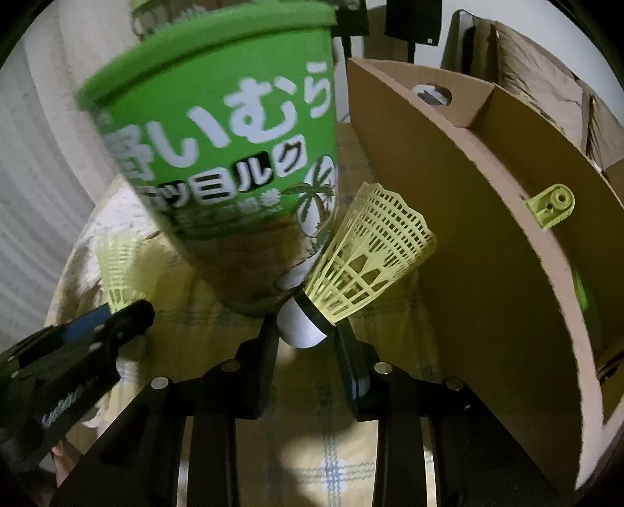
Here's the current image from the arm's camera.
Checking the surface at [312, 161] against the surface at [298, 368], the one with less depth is the surface at [312, 161].
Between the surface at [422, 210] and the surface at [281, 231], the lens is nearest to the surface at [281, 231].
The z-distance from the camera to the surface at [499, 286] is 6.2 cm.
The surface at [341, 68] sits 72.1 cm from the camera.
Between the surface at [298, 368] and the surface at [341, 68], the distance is 101.7 cm.
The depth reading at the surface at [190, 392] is 6.5 cm.
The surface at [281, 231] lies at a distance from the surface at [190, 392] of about 6.6 cm.
